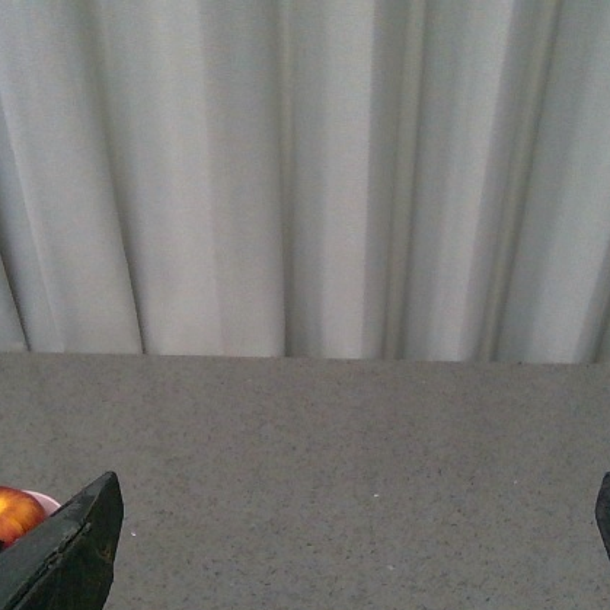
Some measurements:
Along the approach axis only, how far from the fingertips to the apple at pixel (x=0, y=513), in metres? Around 0.191 m to go.
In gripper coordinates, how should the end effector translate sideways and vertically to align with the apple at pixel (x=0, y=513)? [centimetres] It's 20.0 cm left and 20.1 cm down in the gripper's frame.
